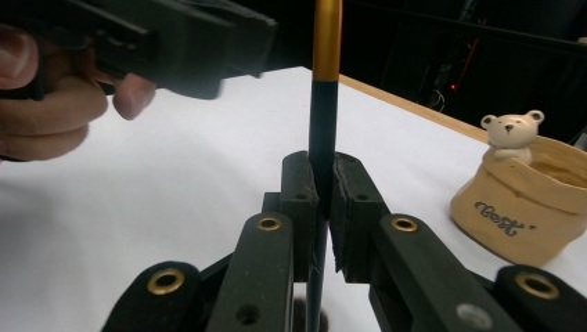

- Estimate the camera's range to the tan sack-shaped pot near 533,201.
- 7.8 inches.
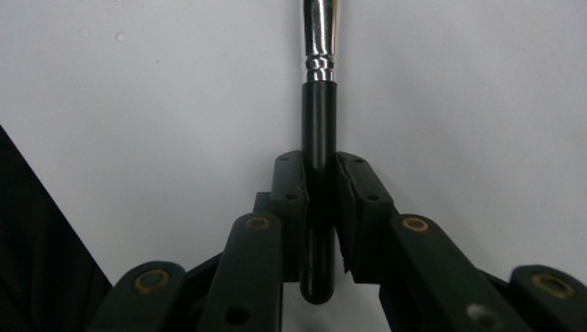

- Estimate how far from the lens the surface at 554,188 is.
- 4.1 inches.
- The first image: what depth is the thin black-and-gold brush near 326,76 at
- 3.3 inches.
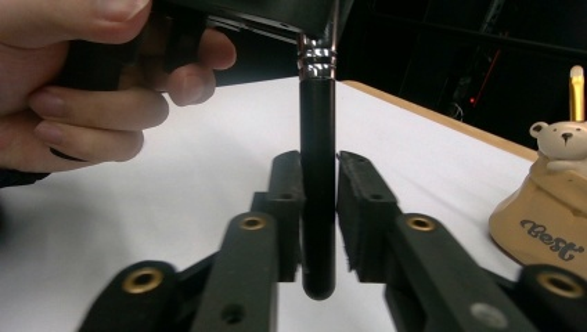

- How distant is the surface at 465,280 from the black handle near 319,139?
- 2.0 inches.
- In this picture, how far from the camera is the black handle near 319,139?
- 3.5 inches.
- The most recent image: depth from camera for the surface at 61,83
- 5.2 inches.
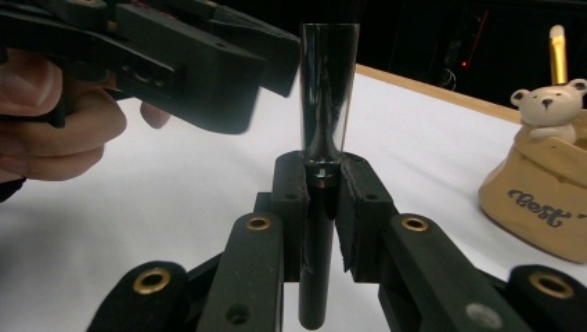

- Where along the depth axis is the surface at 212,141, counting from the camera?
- 13.0 inches.
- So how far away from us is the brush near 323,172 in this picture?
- 3.6 inches.
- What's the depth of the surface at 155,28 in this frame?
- 3.2 inches.
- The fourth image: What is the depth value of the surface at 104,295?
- 7.2 inches.
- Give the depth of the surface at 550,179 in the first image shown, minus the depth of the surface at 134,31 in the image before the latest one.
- 3.3 inches.
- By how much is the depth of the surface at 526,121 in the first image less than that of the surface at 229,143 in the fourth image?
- 5.1 inches.
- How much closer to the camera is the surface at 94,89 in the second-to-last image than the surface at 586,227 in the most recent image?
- 1.6 inches.
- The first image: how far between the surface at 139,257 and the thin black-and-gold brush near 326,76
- 7.6 inches.
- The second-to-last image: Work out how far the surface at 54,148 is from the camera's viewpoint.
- 5.4 inches.
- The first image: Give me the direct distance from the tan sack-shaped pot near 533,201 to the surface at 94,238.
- 12.2 inches.
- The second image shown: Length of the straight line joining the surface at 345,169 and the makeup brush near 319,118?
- 0.7 inches.
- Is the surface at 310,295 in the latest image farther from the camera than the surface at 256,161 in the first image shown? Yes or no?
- No.
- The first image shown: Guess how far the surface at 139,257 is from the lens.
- 8.3 inches.
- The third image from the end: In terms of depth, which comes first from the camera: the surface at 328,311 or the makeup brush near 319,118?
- The makeup brush near 319,118.
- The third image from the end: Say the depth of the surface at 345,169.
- 3.5 inches.
